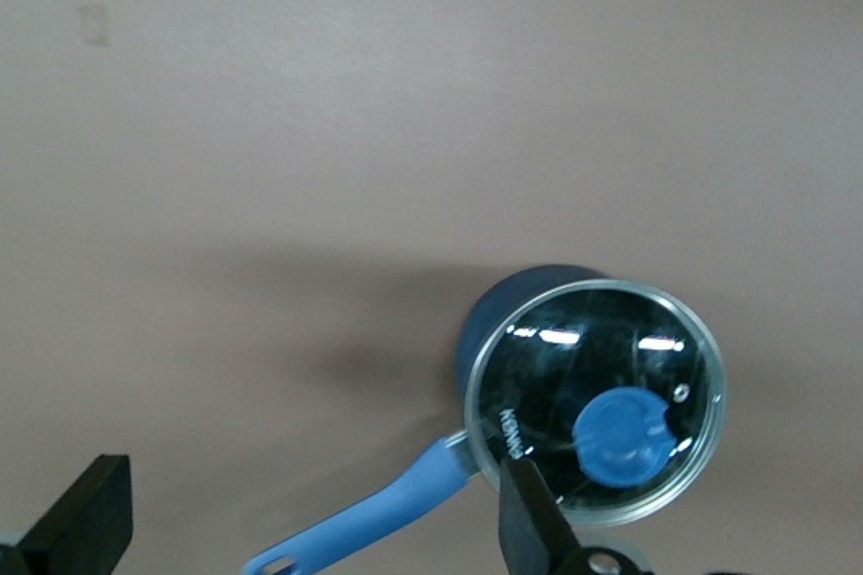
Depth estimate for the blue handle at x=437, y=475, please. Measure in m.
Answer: The blue handle at x=437, y=475 is at a depth of 0.425m.
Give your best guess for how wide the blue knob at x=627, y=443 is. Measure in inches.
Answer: A grasp on the blue knob at x=627, y=443 requires a jaw opening of about 2.2in.
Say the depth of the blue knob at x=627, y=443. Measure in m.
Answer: The blue knob at x=627, y=443 sits 0.369m from the camera.
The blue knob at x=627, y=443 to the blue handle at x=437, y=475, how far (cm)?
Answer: Between the blue knob at x=627, y=443 and the blue handle at x=437, y=475, the distance is 12.6cm.
